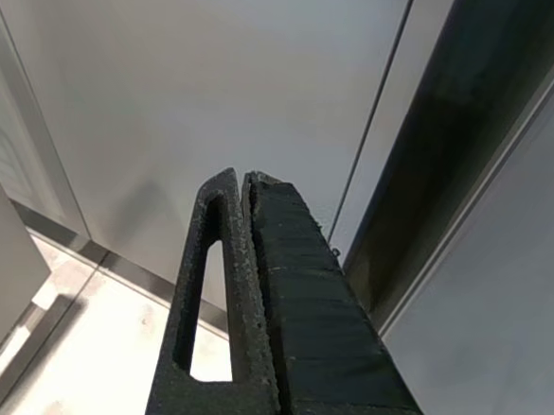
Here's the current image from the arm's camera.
**Question:** distance camera the point at (440, 20)
1: 214.6 cm
2: 60.0 cm
3: 113.4 cm
4: 31.7 cm
**Answer:** 4

**Question:** Which is closer to the camera if you compare the point at (431, 84) and the point at (354, 180)?
1: the point at (354, 180)
2: the point at (431, 84)
**Answer:** 2

**Question:** Guess how far the point at (366, 154) is from the lens.
1: 21.4 cm
2: 165.8 cm
3: 83.9 cm
4: 42.4 cm
**Answer:** 4

**Question:** What distance is the point at (348, 66) from the camera at?
1: 25.7 cm
2: 18.1 cm
3: 36.6 cm
**Answer:** 3

